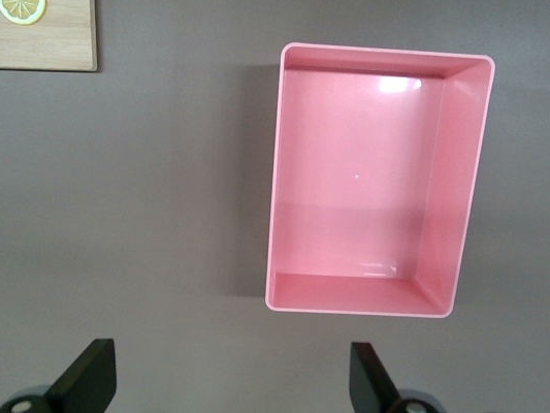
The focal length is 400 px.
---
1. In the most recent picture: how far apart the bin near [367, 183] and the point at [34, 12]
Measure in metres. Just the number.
0.500
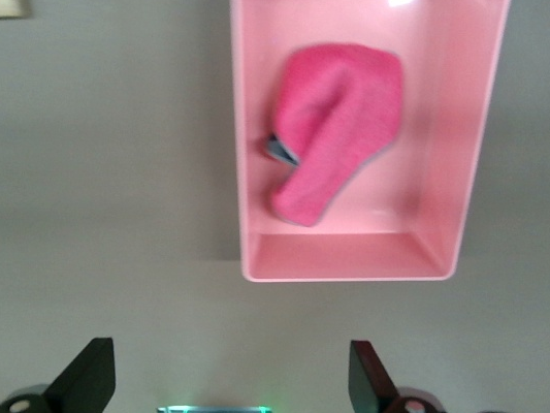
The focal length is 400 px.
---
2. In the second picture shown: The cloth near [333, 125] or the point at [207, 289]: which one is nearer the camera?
cloth near [333, 125]
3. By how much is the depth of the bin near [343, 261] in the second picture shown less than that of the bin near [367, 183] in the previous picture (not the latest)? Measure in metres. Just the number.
0.084
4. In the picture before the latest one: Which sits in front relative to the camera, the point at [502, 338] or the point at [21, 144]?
point at [21, 144]
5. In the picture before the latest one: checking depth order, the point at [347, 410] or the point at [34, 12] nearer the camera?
point at [34, 12]
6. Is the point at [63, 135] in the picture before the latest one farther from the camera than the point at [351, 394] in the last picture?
Yes.
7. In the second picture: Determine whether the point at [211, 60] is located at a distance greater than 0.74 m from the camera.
No.
